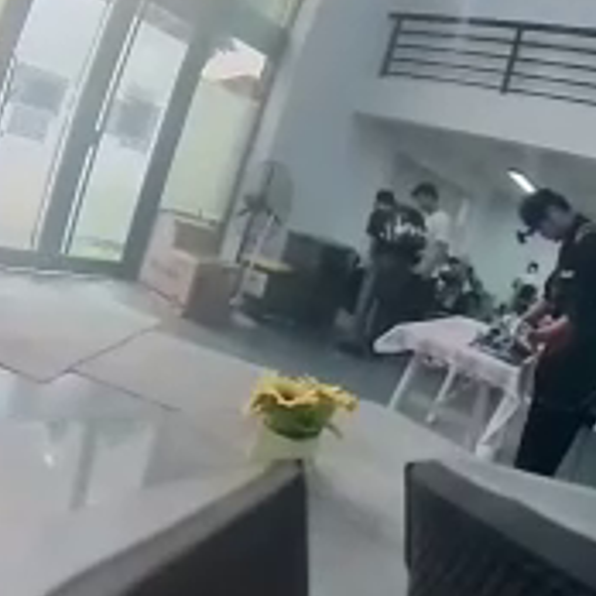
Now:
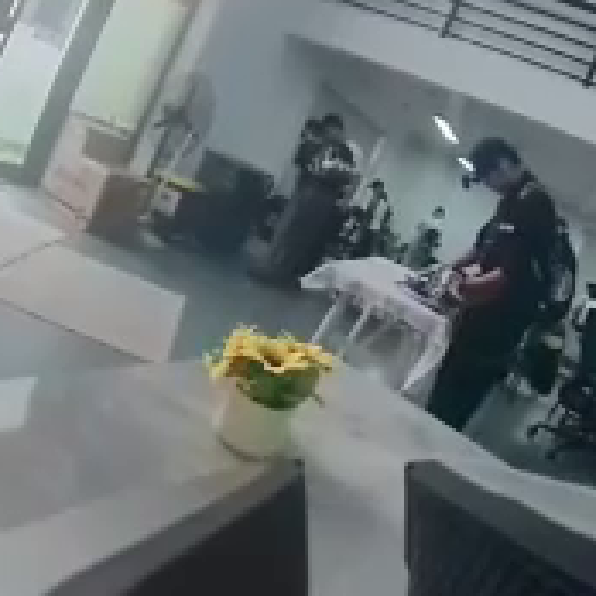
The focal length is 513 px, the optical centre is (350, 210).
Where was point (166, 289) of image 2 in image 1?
[255, 364]
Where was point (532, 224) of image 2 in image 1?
[593, 266]
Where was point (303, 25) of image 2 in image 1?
[368, 103]
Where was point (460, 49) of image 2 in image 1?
[522, 103]
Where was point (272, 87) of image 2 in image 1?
[347, 165]
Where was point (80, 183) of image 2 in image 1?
[173, 273]
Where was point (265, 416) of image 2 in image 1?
[287, 448]
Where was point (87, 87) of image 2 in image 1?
[173, 185]
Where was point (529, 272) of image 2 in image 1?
out of view
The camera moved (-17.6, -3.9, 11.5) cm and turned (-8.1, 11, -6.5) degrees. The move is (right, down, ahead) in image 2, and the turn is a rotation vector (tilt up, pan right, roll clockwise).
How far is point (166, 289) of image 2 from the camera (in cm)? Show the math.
Same point in image 1: (255, 364)
Lens distortion: too large to triangulate
Depth ≈ 320.4 cm
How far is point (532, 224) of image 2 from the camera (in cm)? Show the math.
Same point in image 1: (593, 266)
Lens distortion: too large to triangulate
Depth ≈ 219.4 cm
